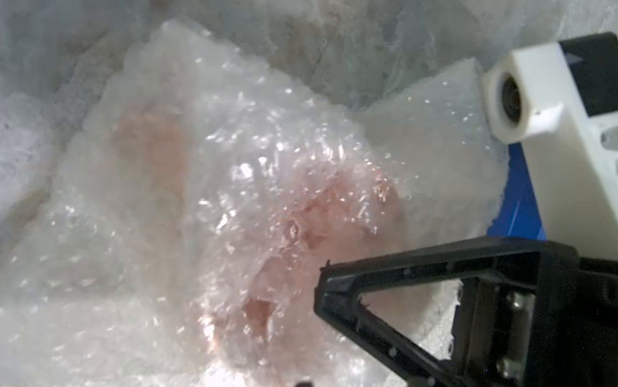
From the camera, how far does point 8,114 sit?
7.27 inches

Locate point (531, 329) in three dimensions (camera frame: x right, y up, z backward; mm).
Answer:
(73, -42, -127)

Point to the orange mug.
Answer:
(283, 246)

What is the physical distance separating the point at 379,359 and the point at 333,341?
0.030 metres

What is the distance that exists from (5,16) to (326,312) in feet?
0.571

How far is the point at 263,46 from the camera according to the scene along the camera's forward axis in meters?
0.233

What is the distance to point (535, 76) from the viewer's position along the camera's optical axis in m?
0.142

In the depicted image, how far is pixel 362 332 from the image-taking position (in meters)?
0.148

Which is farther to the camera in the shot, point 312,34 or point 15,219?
point 312,34

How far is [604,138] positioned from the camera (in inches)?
5.43

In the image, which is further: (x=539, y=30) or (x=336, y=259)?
(x=539, y=30)

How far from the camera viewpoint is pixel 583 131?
0.136 m

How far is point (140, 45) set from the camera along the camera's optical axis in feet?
0.668

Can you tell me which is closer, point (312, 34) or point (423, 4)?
point (312, 34)

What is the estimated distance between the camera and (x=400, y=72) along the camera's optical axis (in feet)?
0.929

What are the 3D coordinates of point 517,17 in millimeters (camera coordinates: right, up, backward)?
(194, 153, -342)

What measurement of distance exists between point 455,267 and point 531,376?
0.039 m

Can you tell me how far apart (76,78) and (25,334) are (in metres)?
0.107
